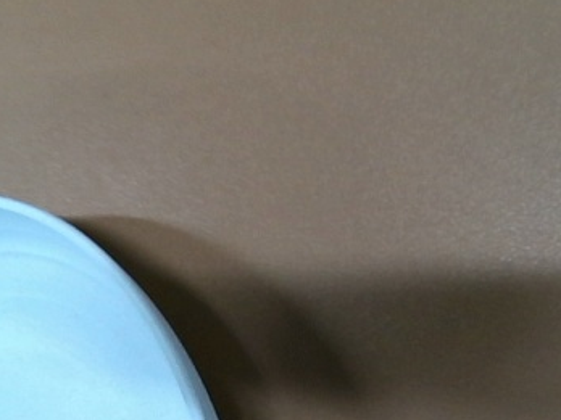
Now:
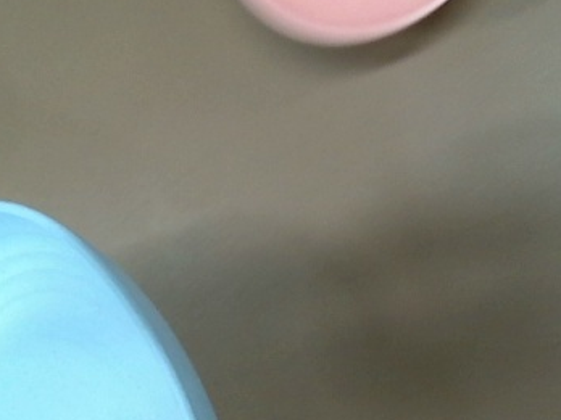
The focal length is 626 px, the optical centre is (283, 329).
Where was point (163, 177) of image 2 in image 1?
out of view
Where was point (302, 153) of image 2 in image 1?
out of view
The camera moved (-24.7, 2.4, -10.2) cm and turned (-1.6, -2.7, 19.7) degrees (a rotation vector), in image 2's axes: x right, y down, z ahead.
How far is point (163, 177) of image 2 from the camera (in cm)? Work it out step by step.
Match in image 1: out of view, so can't triangulate
Estimated depth ≈ 39.1 cm
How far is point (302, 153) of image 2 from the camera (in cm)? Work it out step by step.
Match in image 1: out of view, so can't triangulate
Estimated depth ≈ 35.3 cm
